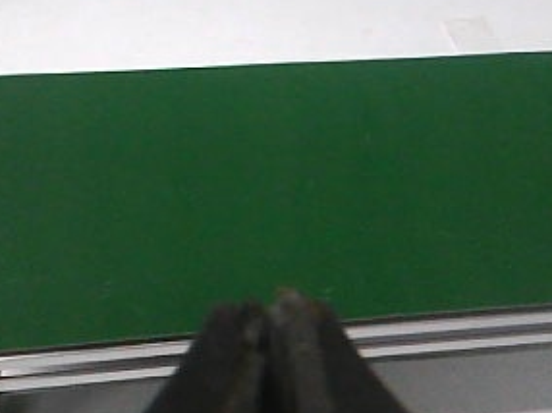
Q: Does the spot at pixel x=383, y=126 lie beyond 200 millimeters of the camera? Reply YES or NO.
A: YES
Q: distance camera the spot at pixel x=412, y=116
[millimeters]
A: 432 millimeters
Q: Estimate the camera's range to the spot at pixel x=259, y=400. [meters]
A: 0.092 meters
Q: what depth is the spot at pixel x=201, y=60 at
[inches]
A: 22.0 inches
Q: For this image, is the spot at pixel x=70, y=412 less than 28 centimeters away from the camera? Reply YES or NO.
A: NO
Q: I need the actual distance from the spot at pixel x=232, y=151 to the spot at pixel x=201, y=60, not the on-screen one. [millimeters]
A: 166 millimeters
